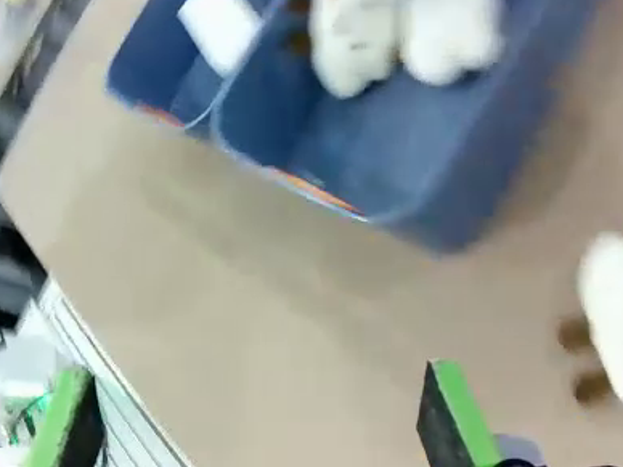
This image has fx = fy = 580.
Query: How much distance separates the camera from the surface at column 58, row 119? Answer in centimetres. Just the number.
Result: 80.0
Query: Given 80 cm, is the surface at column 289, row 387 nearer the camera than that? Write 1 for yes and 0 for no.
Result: 1
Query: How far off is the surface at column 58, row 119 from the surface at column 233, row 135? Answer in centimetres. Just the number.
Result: 50.3
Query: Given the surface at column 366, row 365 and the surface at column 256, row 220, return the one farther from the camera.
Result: surface at column 256, row 220
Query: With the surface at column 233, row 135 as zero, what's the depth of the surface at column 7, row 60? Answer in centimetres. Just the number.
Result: 109.5
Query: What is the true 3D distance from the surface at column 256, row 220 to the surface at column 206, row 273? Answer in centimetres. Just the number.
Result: 6.7
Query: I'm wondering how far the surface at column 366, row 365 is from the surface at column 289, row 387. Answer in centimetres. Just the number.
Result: 6.6
